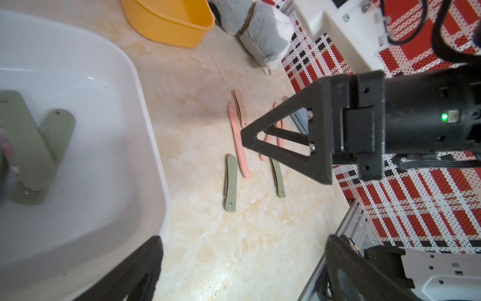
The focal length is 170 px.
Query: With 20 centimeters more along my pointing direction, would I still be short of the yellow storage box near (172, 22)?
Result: Yep
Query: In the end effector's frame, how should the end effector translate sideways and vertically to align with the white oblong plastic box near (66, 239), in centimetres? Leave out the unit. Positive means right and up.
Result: [-17.8, -6.5]
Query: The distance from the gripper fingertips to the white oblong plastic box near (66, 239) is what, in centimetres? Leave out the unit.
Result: 19.6
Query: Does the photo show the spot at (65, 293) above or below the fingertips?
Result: Below
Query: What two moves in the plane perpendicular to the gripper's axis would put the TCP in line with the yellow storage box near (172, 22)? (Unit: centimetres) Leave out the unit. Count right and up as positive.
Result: [-12.1, 13.9]
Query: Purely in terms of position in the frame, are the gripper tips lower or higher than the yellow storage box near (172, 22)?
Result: Lower
